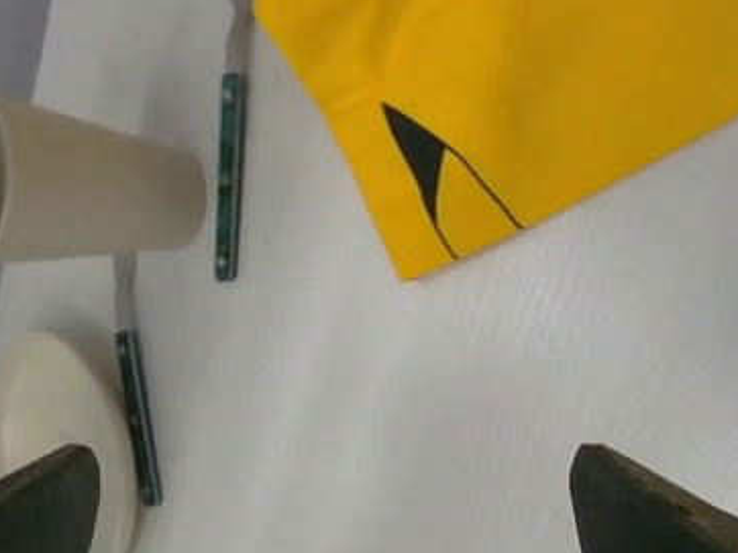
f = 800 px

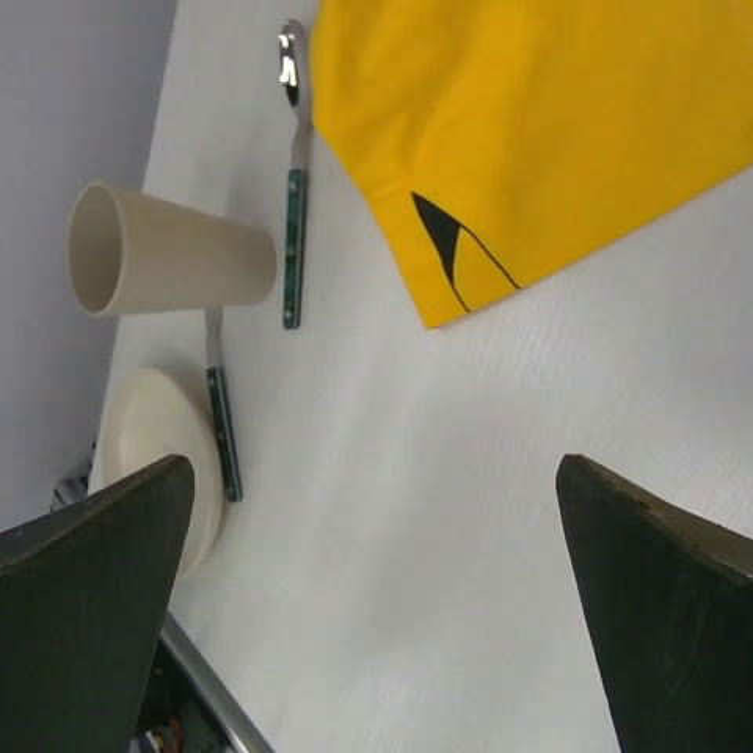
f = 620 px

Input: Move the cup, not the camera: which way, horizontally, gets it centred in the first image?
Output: right
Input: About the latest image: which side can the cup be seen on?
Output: left
